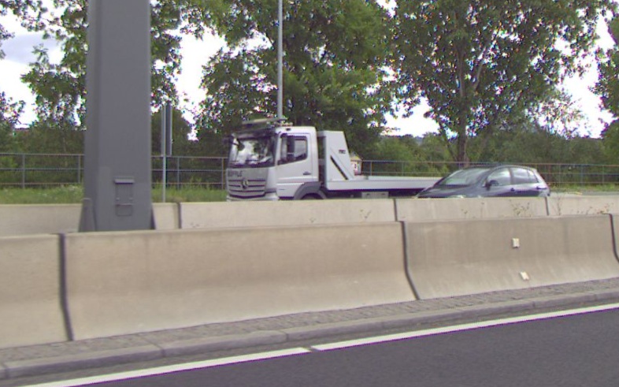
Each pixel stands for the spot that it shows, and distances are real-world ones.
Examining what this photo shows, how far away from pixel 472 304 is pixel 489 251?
1269 millimetres

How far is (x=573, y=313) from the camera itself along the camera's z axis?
24.8 ft

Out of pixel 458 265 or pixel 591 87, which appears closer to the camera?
pixel 458 265

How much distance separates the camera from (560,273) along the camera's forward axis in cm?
911

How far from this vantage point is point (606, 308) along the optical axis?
7.73 metres

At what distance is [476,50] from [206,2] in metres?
19.6

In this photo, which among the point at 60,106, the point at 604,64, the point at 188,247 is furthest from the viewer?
the point at 604,64

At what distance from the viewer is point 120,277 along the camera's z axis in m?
6.00

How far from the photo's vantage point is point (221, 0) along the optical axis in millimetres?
32098

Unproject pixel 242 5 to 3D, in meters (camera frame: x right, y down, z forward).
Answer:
(-3.25, -8.62, 36.41)

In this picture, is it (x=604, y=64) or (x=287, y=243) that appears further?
(x=604, y=64)

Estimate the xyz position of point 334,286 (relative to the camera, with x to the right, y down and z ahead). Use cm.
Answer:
(21, 82, 721)

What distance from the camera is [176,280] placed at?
6.34 meters

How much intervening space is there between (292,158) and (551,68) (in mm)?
31126

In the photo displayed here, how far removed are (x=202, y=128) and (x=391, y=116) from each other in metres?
13.9

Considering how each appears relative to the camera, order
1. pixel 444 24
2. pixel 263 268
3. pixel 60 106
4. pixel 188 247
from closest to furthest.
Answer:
pixel 188 247 < pixel 263 268 < pixel 60 106 < pixel 444 24

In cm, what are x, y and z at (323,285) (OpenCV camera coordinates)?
(11, 81, 717)

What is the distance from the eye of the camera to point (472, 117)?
44584 mm

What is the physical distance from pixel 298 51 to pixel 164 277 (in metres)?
30.1

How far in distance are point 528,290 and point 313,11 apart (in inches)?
1062

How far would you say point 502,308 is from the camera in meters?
7.65

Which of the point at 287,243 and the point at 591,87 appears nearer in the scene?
the point at 287,243

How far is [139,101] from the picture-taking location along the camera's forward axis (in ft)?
24.7
